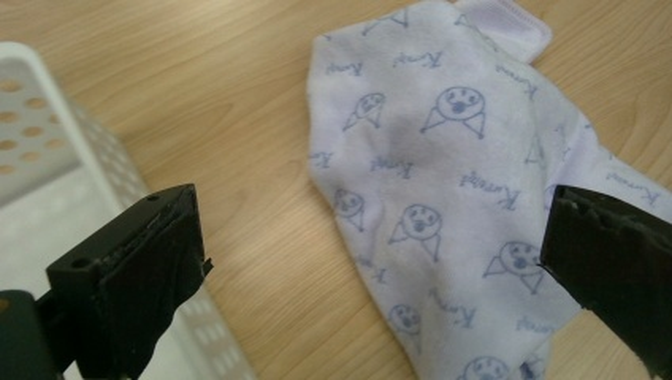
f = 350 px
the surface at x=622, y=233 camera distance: 0.067 m.
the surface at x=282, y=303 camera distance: 0.208 m.
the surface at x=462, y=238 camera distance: 0.161 m.
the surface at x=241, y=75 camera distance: 0.250 m.
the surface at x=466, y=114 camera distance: 0.162 m.
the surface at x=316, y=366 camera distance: 0.199 m.
